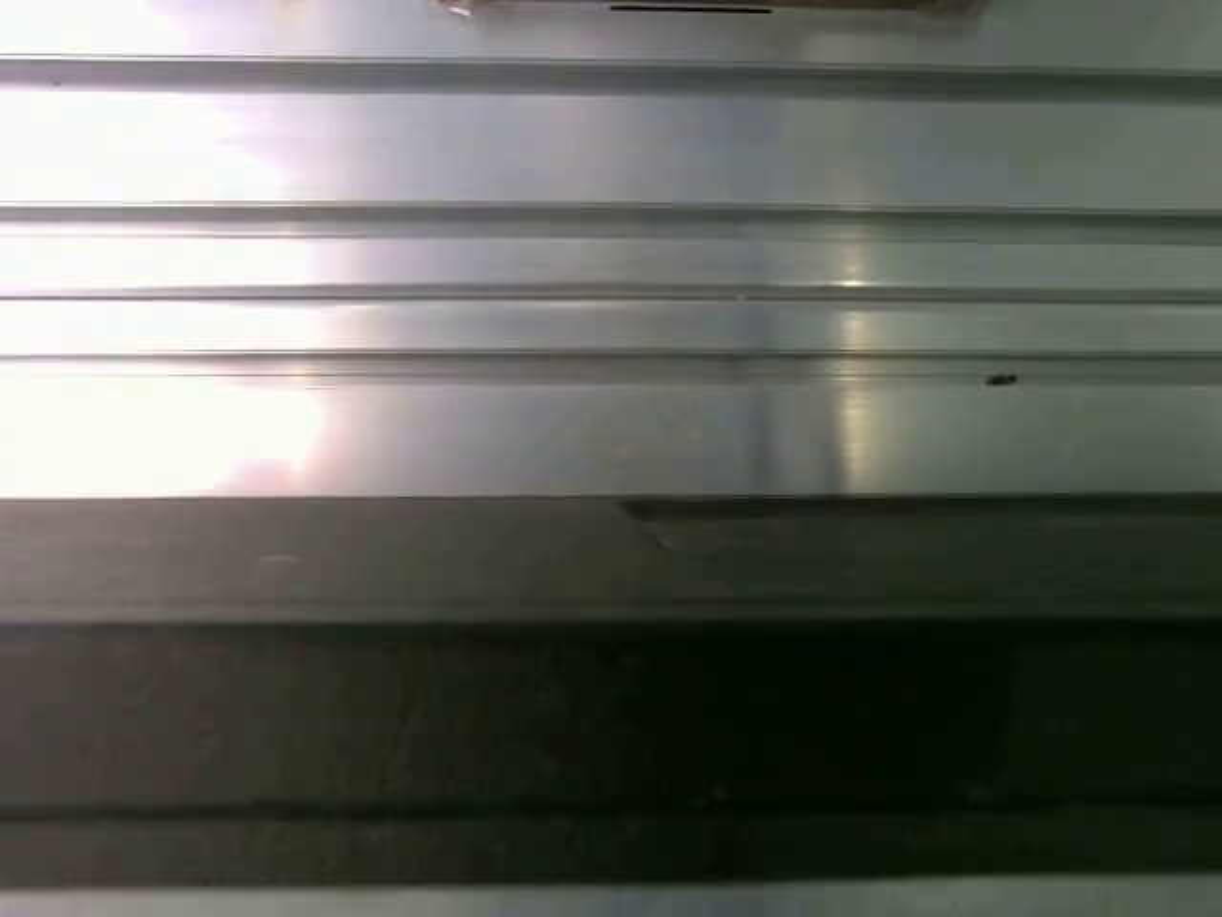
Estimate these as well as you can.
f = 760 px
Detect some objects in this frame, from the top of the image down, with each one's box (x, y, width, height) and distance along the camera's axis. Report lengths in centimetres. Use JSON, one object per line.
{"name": "silver metal panel", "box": [0, 86, 1222, 124], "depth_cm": 20.2}
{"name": "silver metal panel", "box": [0, 237, 1222, 74], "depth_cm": 20.5}
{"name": "silver metal panel", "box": [0, 298, 1222, 59], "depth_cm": 20.9}
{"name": "silver metal panel", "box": [0, 365, 1222, 132], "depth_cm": 21.7}

